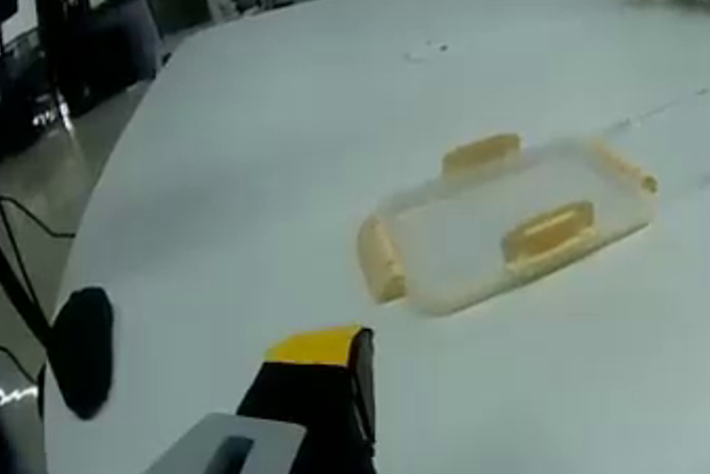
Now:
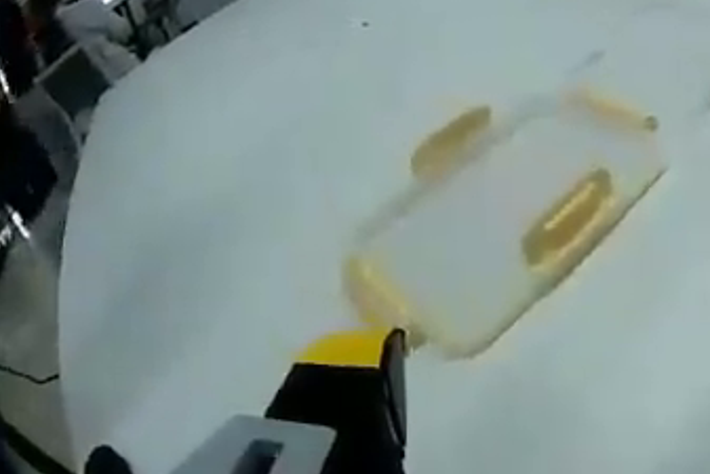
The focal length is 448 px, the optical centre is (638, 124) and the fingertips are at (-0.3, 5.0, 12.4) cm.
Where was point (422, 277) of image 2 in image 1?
[417, 251]
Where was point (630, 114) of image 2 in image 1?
[635, 173]
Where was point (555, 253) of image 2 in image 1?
[531, 257]
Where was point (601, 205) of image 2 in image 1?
[582, 231]
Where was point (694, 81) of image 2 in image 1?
[707, 157]
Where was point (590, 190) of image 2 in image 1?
[572, 215]
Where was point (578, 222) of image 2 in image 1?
[557, 237]
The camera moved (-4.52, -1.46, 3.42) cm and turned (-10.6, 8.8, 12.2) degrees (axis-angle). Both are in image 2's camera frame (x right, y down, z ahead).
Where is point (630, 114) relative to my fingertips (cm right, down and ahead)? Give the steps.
Match in image 1: (635, 173)
Lens distortion: small
Without the rotation = (635, 173) rotated by (10.6, -8.8, -12.2) degrees = (568, 97)
Parallax in x = 568 - 630 = -62 px
Pixels from centre = 568 - 638 = -70 px
Depth = (focal length × move right - pixels from centre × move ahead) / parallax = (448 × (-4.52) - (-70) × 3.42) / (-62) = (-2024.96 - (-239.4)) / (-62) = -1785.56 / (-62) = 28.8 cm
Right of the camera = (x - centre x) × depth / focal length = (630 - 638) × 28.8 / 448 = -0.5 cm
Down from the camera = (y - centre y) × depth / focal length = (114 - 124) × 28.8 / 448 = -0.6 cm
From the fingertips = (right, down, depth) - fingertips = (-0.5, -0.6, 28.8) - (-0.3, 5.0, 12.4) = (-0.2, -5.6, 16.4) cm
Between the fingers? no
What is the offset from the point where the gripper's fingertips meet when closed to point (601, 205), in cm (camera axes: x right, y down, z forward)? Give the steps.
Match in image 1: (582, 231)
Lens distortion: small
Without the rotation = (582, 231) rotated by (10.6, -8.8, -12.2) degrees = (529, 165)
Parallax in x = 529 - 601 = -72 px
Pixels from centre = 529 - 638 = -109 px
Depth = (focal length × move right - pixels from centre × move ahead) / parallax = (448 × (-4.52) - (-109) × 3.42) / (-72) = (-2024.96 - (-372.78)) / (-72) = -1652.18 / (-72) = 22.9 cm
Right of the camera = (x - centre x) × depth / focal length = (601 - 638) × 22.9 / 448 = -1.9 cm
Down from the camera = (y - centre y) × depth / focal length = (205 - 124) × 22.9 / 448 = 4.1 cm
From the fingertips = (right, down, depth) - fingertips = (-1.9, 4.1, 22.9) - (-0.3, 5.0, 12.4) = (-1.6, -0.9, 10.5) cm
Between the fingers? no
